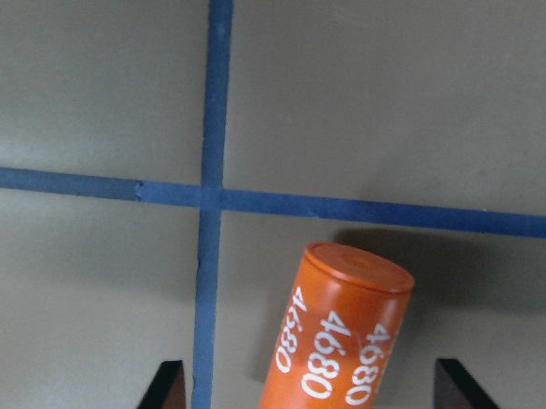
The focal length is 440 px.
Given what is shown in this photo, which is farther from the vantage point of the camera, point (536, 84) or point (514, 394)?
point (514, 394)

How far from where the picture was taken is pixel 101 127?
0.646 ft

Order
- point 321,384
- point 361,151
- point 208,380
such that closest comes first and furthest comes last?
point 321,384
point 361,151
point 208,380

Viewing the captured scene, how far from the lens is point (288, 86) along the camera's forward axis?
18.7 cm

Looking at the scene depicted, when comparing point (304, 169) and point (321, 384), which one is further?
point (304, 169)

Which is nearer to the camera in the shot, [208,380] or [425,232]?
[425,232]

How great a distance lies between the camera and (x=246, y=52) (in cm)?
18.6

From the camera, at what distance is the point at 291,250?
200 mm

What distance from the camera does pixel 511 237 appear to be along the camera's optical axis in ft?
0.63

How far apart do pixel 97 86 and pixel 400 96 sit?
13.2cm

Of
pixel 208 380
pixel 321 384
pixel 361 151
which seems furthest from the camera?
pixel 208 380

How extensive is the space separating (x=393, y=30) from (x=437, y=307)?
0.12m

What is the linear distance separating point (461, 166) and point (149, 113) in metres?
0.14

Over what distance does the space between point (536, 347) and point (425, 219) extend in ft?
0.27

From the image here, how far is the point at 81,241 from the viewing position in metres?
0.21

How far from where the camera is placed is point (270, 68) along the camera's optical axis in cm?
18.6

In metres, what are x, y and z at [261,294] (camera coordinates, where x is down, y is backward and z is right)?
(0.043, -0.205, -0.006)

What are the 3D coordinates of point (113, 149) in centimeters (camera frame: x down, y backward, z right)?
(-2.5, -19.8, -7.2)

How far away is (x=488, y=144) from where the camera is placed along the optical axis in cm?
18.5

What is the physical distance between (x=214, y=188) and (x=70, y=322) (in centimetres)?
10.0

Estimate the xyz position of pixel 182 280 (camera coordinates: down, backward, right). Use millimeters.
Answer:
(36, -206, -43)

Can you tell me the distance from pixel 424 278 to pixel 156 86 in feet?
0.48

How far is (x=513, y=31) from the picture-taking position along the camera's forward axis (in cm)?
17.7
